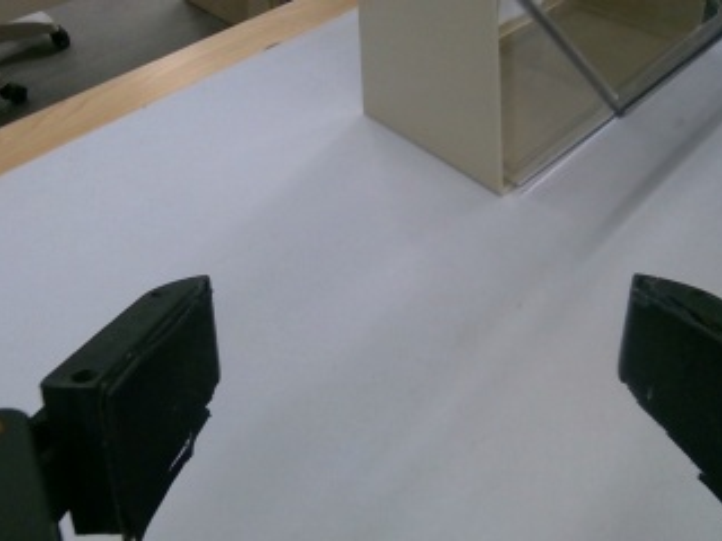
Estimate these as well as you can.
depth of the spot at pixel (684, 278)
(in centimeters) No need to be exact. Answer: 26 cm.
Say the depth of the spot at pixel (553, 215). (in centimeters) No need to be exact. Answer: 29 cm.
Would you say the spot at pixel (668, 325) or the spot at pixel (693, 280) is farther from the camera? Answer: The spot at pixel (693, 280).
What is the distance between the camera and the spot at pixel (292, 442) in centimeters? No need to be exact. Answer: 21 cm.
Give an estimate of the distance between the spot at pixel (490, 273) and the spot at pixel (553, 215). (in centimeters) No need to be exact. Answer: 6 cm.
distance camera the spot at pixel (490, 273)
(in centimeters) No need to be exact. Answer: 27 cm.
